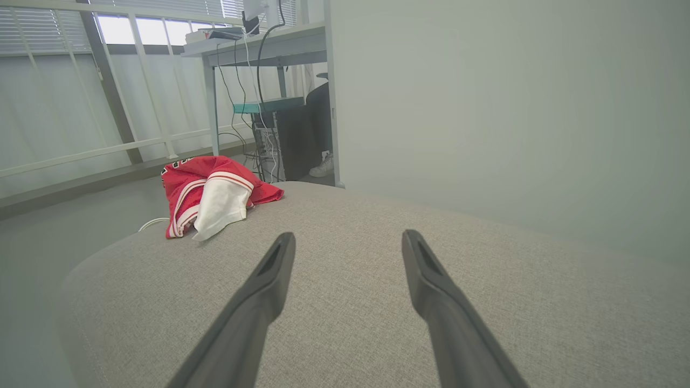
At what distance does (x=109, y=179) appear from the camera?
200.2 cm

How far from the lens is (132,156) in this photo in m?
2.228

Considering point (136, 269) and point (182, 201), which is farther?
point (182, 201)

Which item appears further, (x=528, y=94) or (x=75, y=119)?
(x=75, y=119)

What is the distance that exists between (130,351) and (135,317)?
0.045 metres

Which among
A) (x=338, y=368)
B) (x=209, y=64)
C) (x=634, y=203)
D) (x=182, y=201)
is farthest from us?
(x=209, y=64)

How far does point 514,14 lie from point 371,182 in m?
0.574

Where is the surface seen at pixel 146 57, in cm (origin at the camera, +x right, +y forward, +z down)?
(-162.0, 210.3, -129.2)

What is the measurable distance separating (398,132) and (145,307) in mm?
734

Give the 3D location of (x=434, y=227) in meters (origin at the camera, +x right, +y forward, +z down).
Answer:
(0.137, 0.411, 0.018)

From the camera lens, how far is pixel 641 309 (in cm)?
24.7

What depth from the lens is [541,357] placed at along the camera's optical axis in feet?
0.684

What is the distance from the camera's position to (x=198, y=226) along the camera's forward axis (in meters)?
0.384

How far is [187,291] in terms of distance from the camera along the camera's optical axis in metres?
0.317

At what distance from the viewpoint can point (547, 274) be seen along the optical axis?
30.0 centimetres

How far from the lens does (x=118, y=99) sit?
6.687ft

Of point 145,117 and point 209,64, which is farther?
point 145,117

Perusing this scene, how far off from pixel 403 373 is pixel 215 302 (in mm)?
211

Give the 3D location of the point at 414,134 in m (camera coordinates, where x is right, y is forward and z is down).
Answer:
(0.203, 0.781, -0.238)

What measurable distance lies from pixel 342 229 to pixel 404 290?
15.6 centimetres

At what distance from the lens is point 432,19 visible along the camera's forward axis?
2.093 feet

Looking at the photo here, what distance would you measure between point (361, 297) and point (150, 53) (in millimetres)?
2820

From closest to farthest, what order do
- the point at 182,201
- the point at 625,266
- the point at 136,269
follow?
1. the point at 625,266
2. the point at 136,269
3. the point at 182,201
